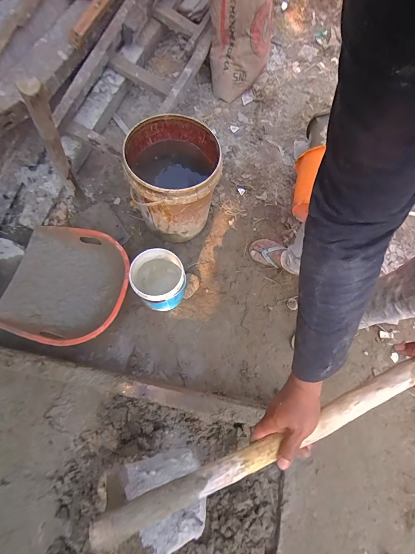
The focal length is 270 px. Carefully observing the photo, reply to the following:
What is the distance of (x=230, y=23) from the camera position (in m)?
1.145

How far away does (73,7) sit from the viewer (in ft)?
3.760

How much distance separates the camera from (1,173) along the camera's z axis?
1.069 metres

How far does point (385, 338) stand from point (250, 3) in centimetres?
141.7

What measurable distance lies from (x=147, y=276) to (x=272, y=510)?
79.0 centimetres

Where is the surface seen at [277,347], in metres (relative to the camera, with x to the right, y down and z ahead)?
(0.264, 0.263, 1.031)

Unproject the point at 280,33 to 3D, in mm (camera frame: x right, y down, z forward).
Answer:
(422, -1401, 1582)

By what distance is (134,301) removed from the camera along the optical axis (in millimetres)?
1045

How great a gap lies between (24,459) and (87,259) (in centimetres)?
69.6

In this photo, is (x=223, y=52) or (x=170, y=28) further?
(x=170, y=28)

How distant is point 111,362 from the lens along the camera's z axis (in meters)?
0.955

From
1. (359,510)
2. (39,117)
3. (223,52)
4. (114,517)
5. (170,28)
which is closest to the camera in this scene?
(114,517)

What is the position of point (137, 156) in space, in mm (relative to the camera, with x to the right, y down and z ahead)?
(-230, -399, 907)

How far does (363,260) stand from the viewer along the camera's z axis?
0.338 metres

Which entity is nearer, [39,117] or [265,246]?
[39,117]

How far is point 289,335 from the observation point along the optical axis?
3.445 feet

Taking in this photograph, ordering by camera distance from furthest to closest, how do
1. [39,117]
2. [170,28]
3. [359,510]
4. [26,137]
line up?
[170,28] → [26,137] → [359,510] → [39,117]

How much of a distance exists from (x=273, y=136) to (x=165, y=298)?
991mm

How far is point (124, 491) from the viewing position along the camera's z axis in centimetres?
54.5

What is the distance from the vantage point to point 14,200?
115.9 centimetres

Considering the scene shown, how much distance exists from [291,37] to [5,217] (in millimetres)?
1789

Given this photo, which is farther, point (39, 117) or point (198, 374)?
point (198, 374)

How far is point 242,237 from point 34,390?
0.957 metres
